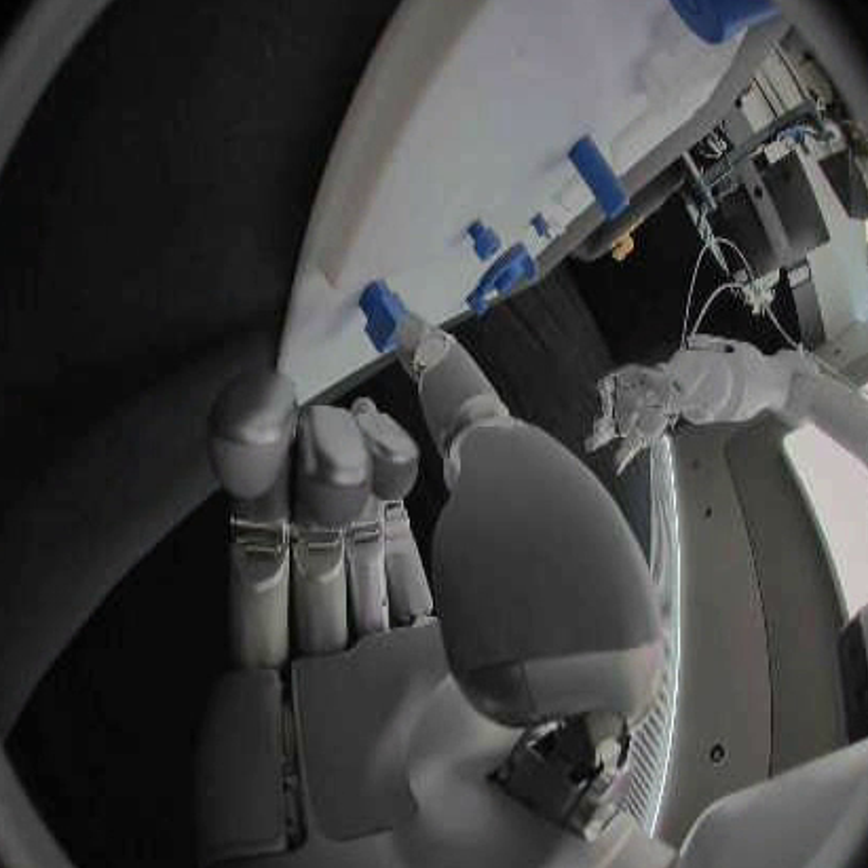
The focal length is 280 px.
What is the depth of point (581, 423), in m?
1.538
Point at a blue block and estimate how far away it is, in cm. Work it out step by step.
Location: (381, 309)
Endpoints: (366, 323), (404, 304)
Span in the image = sqrt((404 - 366)^2 + (323 - 304)^2) = 42 px
Physical span ≈ 1.9 cm
Depth = focal length * physical span / span in the image = 280 * 1.9 / 42 = 12.7 cm
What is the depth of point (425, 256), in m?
0.118
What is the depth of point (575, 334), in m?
1.896
